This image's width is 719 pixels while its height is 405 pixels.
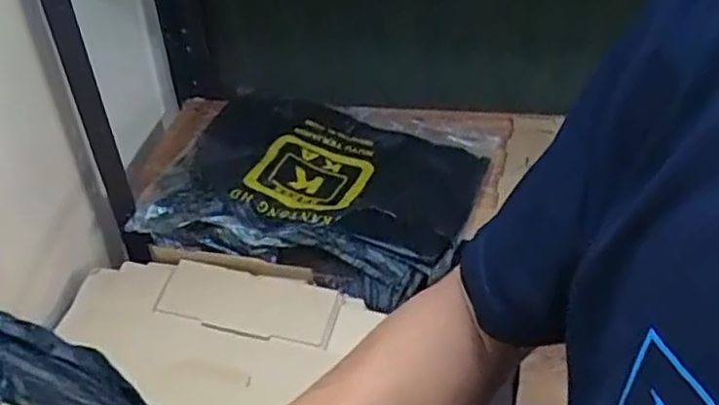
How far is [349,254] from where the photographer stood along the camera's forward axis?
77.8 cm

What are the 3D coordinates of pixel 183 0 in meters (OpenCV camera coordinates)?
(-0.259, -0.298, 0.960)

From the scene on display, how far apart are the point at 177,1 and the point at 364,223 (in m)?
0.447

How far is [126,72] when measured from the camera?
102.9cm

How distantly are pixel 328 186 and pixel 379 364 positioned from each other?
0.544 meters

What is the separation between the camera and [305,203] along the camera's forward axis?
0.837m

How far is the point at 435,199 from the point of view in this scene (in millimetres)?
837

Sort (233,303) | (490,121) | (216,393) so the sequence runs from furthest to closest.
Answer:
1. (490,121)
2. (233,303)
3. (216,393)

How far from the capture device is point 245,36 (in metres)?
1.176

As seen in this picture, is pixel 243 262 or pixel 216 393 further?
pixel 243 262

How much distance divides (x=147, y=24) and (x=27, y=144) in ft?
0.860

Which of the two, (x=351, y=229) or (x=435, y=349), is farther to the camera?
(x=351, y=229)

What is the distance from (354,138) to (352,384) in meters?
0.641

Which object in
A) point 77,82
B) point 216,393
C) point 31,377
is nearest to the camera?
point 31,377

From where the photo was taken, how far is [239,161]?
91.6cm

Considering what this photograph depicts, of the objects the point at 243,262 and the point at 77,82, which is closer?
the point at 243,262

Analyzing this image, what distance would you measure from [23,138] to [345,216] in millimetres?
413

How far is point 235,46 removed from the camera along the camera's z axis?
45.42 inches

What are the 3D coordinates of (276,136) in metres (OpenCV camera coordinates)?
(-0.123, -0.097, 0.960)

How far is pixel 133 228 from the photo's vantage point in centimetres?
82.7

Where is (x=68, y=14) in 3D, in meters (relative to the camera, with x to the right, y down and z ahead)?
(-0.368, -0.238, 0.824)

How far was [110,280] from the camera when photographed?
2.608 ft

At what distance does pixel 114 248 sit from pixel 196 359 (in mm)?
319
